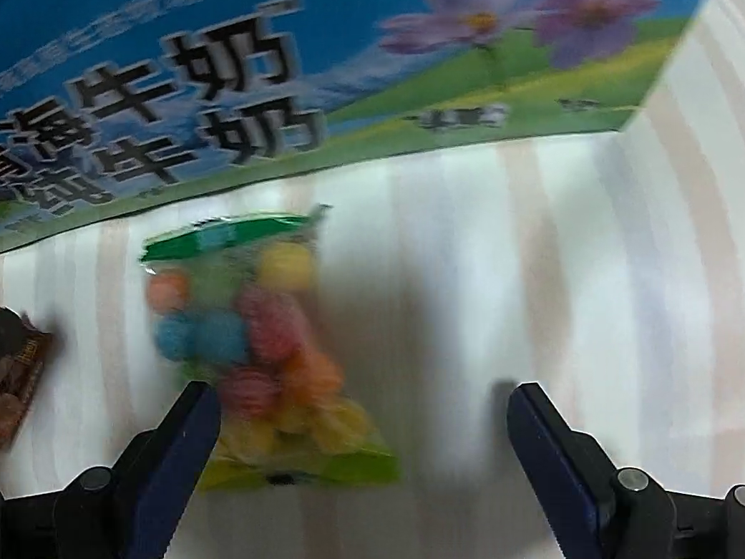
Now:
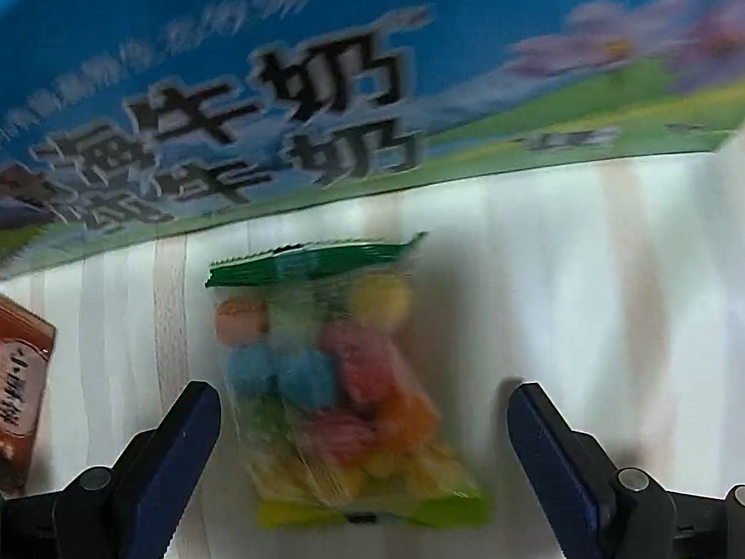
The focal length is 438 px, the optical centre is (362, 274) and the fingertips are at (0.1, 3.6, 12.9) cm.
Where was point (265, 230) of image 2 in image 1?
[194, 211]
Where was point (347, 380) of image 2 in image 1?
[254, 337]
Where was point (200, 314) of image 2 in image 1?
[141, 286]
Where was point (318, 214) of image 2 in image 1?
[240, 195]
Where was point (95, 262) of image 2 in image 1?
[48, 245]
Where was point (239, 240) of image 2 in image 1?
[171, 220]
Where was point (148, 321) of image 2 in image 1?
[95, 296]
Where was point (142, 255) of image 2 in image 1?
[88, 237]
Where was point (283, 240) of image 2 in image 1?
[207, 217]
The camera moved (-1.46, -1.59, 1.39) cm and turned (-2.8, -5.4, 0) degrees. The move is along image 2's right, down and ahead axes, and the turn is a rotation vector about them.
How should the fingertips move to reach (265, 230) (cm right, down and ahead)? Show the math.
In image 1: (194, 211)
Lens distortion: small
With the camera's turn undone = (194, 211) rotated by (2.8, 5.4, 0) degrees = (239, 191)
Parallax in y = 191 - 230 = -39 px
Pixels from centre = 191 - 274 = -83 px
Depth = (focal length * move down - pixels from centre * move ahead) / parallax = (438 * (-1.59) - (-83) * 1.39) / (-39) = (-696.42 - (-115.37)) / (-39) = -581.05 / (-39) = 14.9 cm
Right of the camera = (x - centre x) * depth / focal length = (265 - 362) * 14.9 / 438 = -3.3 cm
Down from the camera = (y - centre y) * depth / focal length = (230 - 274) * 14.9 / 438 = -1.5 cm
Offset = (right, down, depth) - fingertips = (-3.3, -1.5, 14.9) - (0.1, 3.6, 12.9) = (-3.4, -5.1, 2.0) cm
Is that point where the fingertips would close? no
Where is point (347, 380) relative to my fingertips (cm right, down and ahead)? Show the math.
In image 1: (254, 337)
Lens distortion: small
With the camera's turn undone = (254, 337) rotated by (2.8, 5.4, 0) degrees = (297, 314)
Parallax in y = 314 - 380 = -66 px
Pixels from centre = 314 - 274 = 40 px
Depth = (focal length * move down - pixels from centre * move ahead) / parallax = (438 * (-1.59) - 40 * 1.39) / (-66) = (-696.42 - 55.6) / (-66) = -752.02 / (-66) = 11.4 cm
Right of the camera = (x - centre x) * depth / focal length = (347 - 362) * 11.4 / 438 = -0.4 cm
Down from the camera = (y - centre y) * depth / focal length = (380 - 274) * 11.4 / 438 = 2.8 cm
Offset = (right, down, depth) - fingertips = (-0.4, 2.8, 11.4) - (0.1, 3.6, 12.9) = (-0.5, -0.8, -1.5) cm
Is that point where the fingertips would close? maybe
